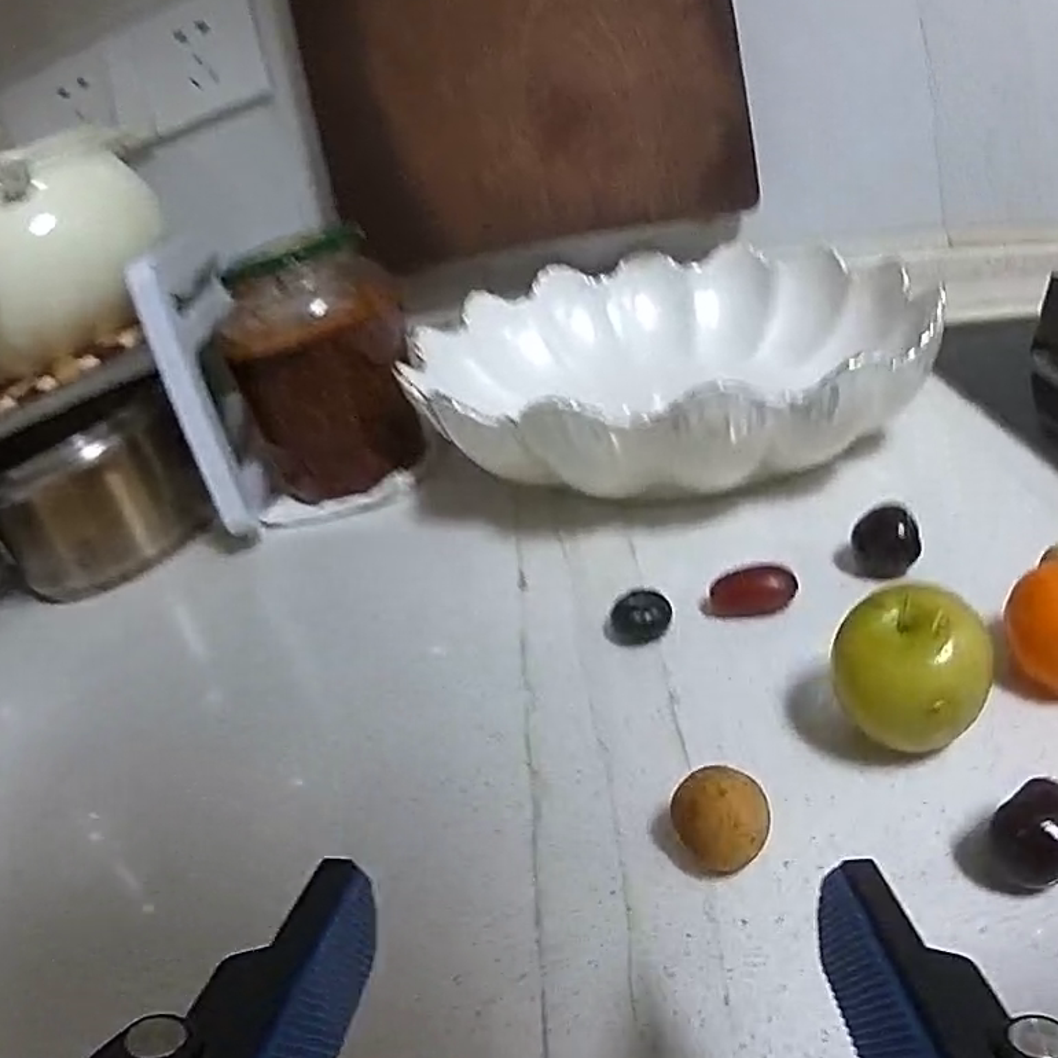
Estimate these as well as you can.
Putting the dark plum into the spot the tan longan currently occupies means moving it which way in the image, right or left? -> Left.
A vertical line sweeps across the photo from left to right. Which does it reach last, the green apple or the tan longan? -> The green apple.
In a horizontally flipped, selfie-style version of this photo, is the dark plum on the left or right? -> Left.
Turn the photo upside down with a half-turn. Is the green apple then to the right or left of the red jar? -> Left.
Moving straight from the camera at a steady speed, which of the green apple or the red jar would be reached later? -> The red jar.
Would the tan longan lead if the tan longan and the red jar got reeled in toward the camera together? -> Yes.
